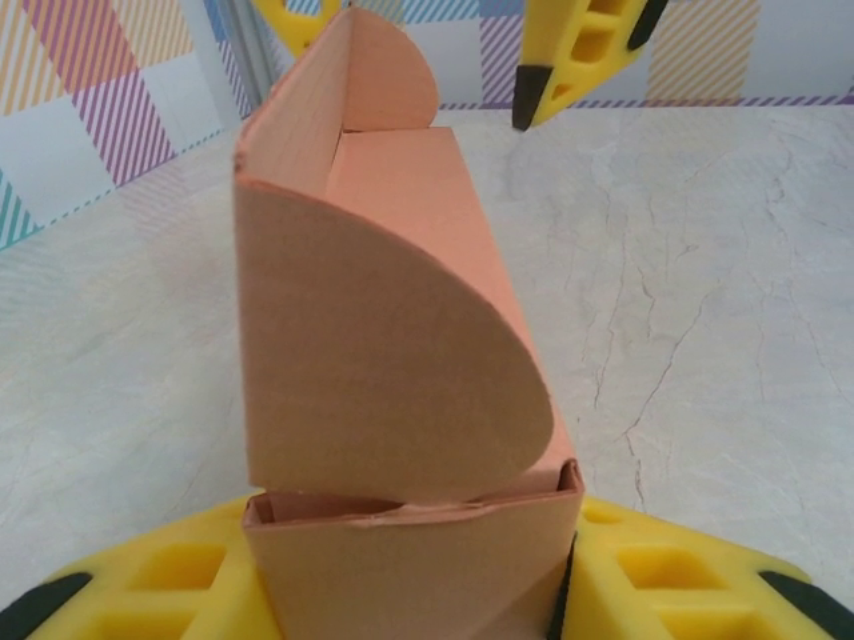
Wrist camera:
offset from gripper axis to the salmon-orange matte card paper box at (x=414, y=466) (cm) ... 0.1 to the left / 3.0 up
